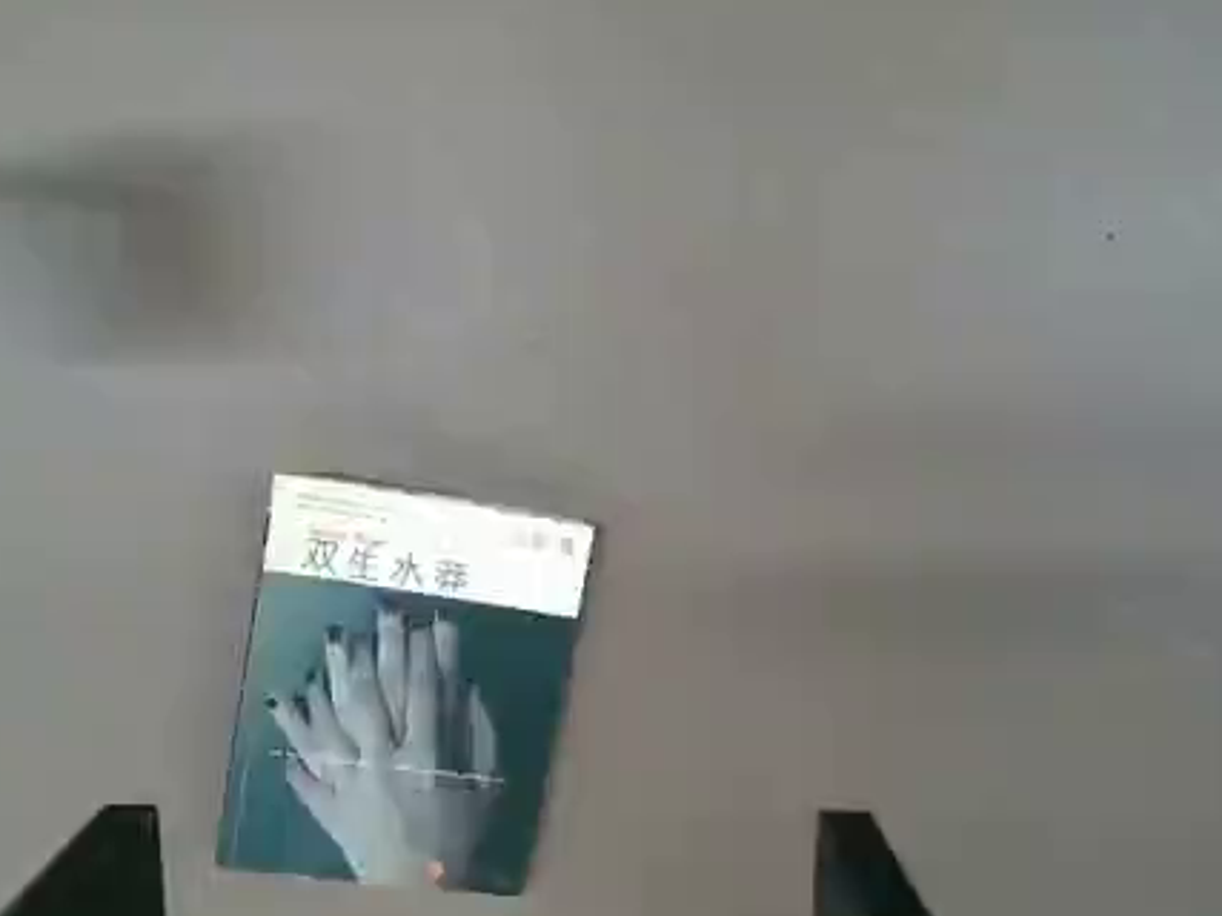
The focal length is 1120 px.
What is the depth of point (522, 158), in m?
0.567
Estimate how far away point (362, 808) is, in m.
0.585
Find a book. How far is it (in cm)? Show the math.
Location: (419, 614)
Endpoints: (375, 882), (436, 495)
Apparent size = √((436 − 375)² + (882 − 495)²) = 392 px
Physical size ≈ 21.2 cm
Distance from the camera = focal length × physical size / apparent size = 1120 × 21.2 / 392 = 60.6 cm
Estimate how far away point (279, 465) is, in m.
0.595
